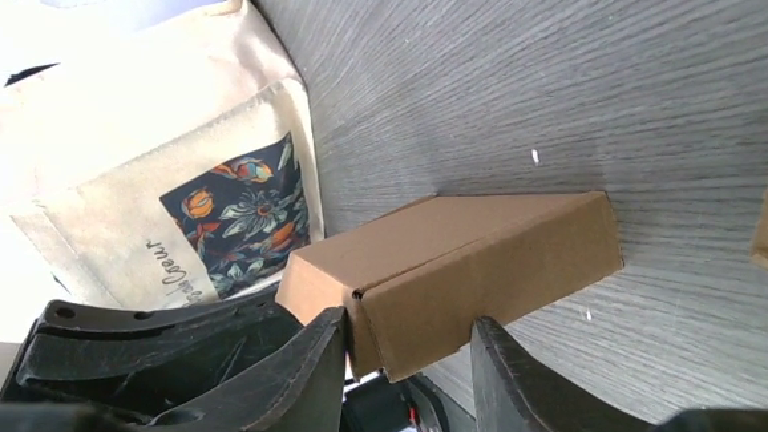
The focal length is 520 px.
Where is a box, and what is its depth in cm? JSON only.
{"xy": [448, 261], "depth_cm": 14.2}
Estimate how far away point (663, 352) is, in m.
0.162
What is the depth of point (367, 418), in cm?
51.7
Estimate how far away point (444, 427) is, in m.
0.463
